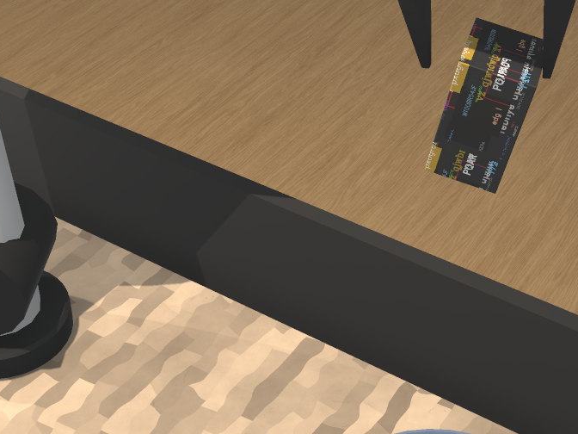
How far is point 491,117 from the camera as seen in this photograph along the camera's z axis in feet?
2.985

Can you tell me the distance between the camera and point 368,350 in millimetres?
1173

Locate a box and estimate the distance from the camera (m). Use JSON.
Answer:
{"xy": [486, 105], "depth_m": 0.904}

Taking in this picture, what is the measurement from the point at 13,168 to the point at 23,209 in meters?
0.271

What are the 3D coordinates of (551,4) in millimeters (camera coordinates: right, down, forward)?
(204, -164, 851)

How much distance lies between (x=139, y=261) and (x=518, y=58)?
54.9 cm

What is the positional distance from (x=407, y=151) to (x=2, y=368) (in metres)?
1.745

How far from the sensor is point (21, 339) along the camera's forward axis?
1.129 m

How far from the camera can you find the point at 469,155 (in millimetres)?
943

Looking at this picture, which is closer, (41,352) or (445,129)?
(445,129)

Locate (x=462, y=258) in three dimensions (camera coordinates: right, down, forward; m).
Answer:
(0.382, 0.092, 2.427)

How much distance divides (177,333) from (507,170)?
1647mm

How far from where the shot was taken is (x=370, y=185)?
262.7cm

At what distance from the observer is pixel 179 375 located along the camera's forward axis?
1.140m

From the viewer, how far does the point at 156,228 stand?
1.267m

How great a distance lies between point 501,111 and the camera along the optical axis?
0.903 m
